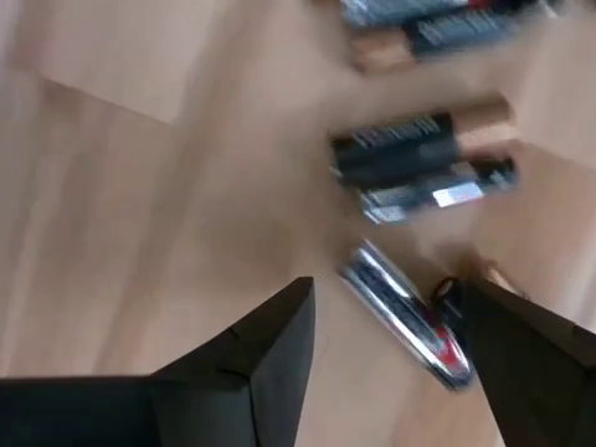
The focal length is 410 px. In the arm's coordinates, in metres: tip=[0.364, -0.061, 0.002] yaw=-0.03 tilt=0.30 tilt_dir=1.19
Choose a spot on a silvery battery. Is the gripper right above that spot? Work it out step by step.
Silvery battery: at (380, 284)
Spot straight below the gripper: (393, 291)
Error right in the image: about -0.003 m
Error up in the image: about 0.001 m
Image right, in the arm's axes = (cos(yaw), sin(yaw)) = (cos(-0.03), sin(-0.03)) = (1.000, -0.030)
Image up, in the arm's axes = (-sin(yaw), cos(yaw)) = (0.030, 1.000)
Move = error right * image right + error up * image up = -0.003 * (1.000, -0.030) + 0.001 * (0.030, 1.000) = (-0.003, 0.001) m
New position = tip + move = (0.364, -0.061) + (-0.003, 0.001) = (0.361, -0.060) m
Distance to move = sqrt((-0.003)^2 + 0.001^2) = 0.003 m
Lined up (within 0.02 m)? 0.003 < 0.02, so yes
